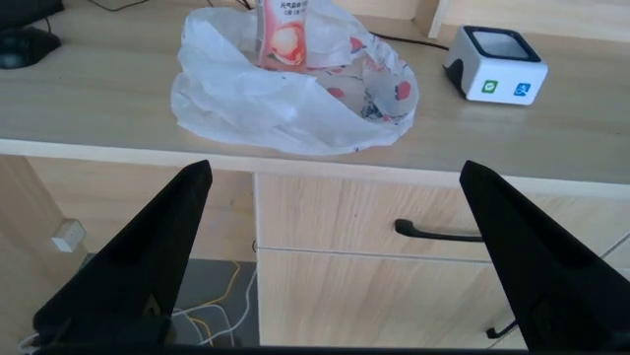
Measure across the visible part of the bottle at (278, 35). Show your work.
Real size ≈ 5.4 cm
Edge pixels: (258, 35), (305, 35)
Apparent size = 305 − 258 = 47 px
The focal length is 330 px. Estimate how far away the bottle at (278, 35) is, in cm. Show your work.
Depth = focal length × real size / apparent size = 330 × 5.4 / 47 = 37.9 cm
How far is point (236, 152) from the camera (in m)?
0.30
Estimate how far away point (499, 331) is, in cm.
56.2
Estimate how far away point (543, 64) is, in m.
0.41
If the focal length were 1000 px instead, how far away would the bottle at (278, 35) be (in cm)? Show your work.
Depth = focal length × real size / apparent size = 1000 × 5.4 / 47 = 114.9 cm
